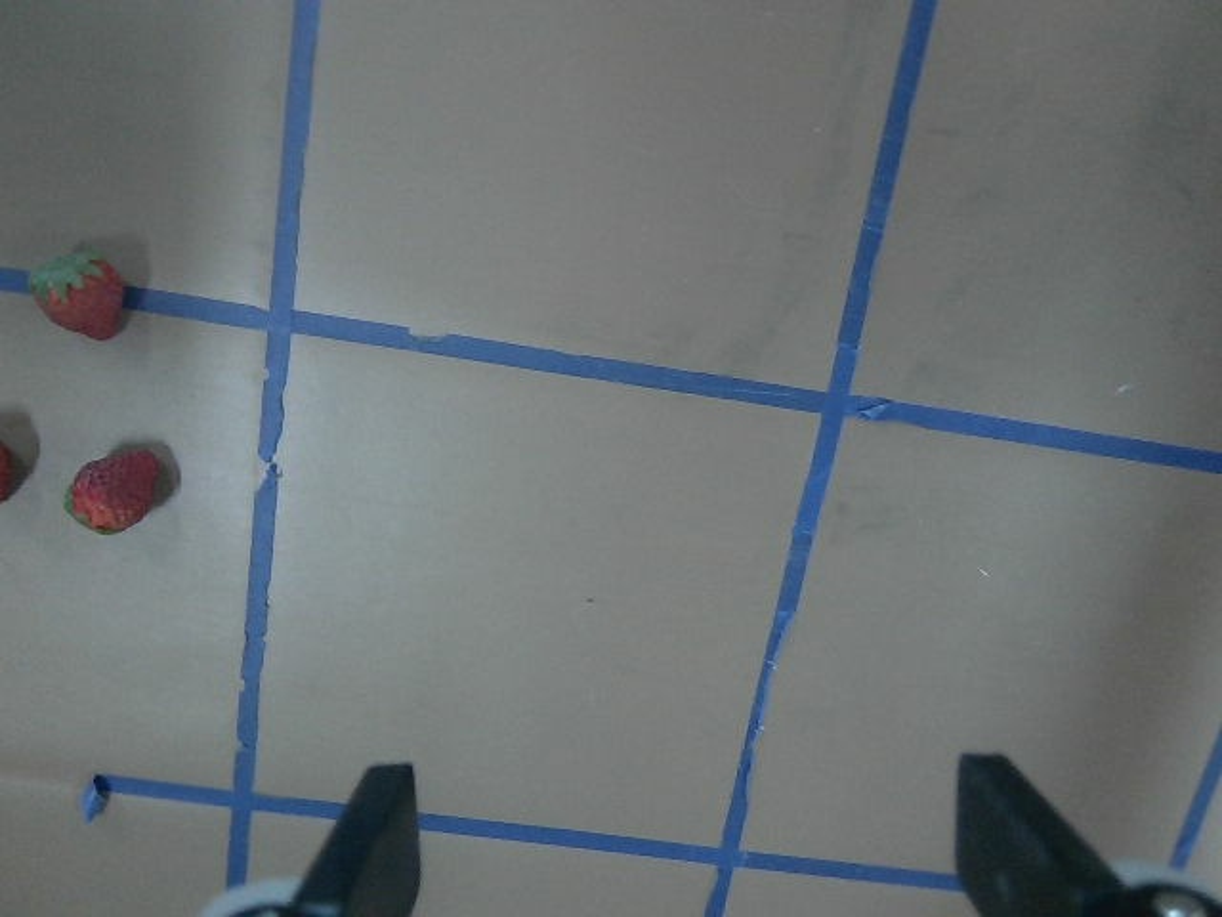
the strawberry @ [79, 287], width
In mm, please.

30 millimetres

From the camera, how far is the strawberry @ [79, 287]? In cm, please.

34.3 centimetres

